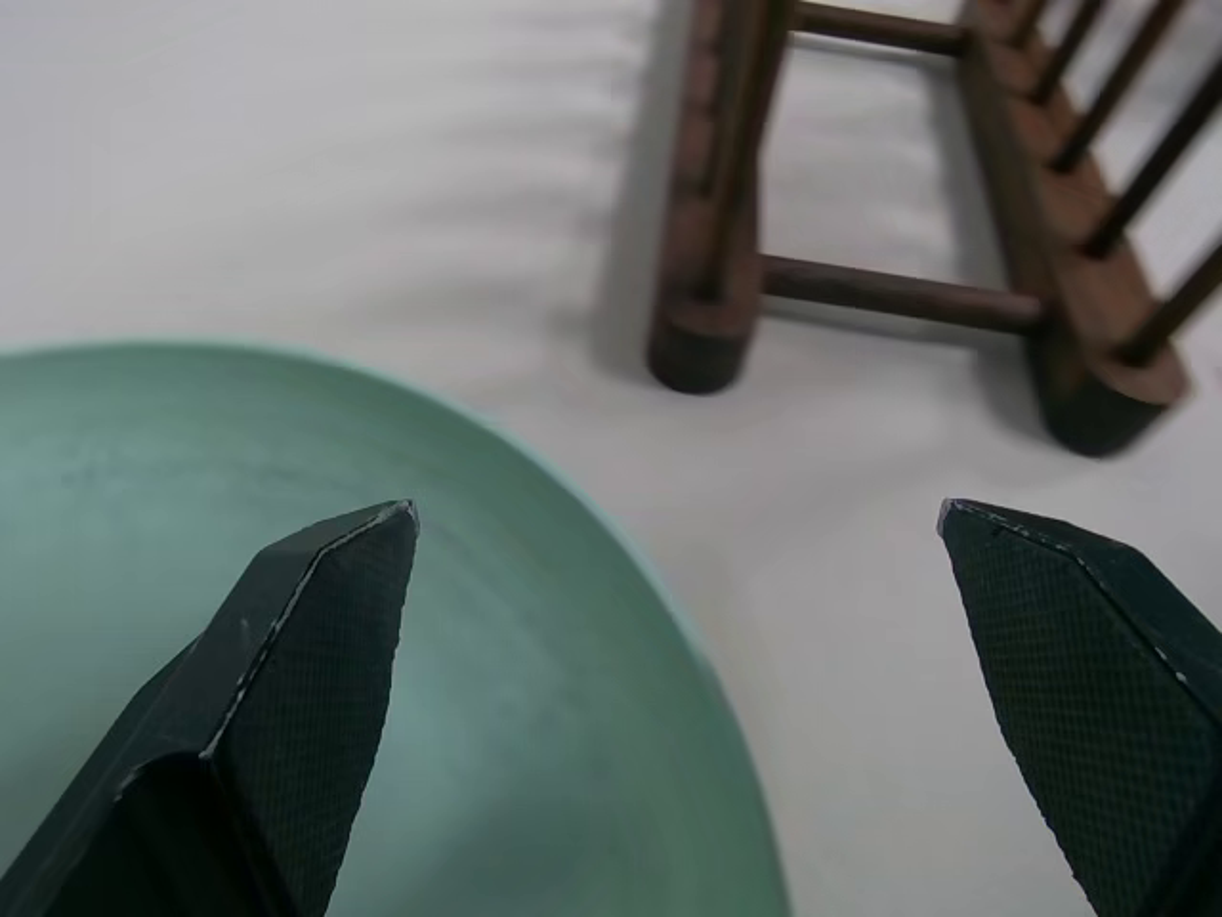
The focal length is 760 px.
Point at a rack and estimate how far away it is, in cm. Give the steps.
Pixel: (881, 298)
Endpoints: (673, 166), (1128, 226)
Size in the image = √((1128 - 673)² + (226 - 166)²) = 459 px
Actual size ≈ 11.5 cm
Depth = focal length · actual size / size in the image = 760 · 11.5 / 459 = 19.0 cm
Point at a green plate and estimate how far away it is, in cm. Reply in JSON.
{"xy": [537, 629], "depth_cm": 12.8}
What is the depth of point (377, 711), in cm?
8.5
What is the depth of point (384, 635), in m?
0.089
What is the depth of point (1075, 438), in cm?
17.4
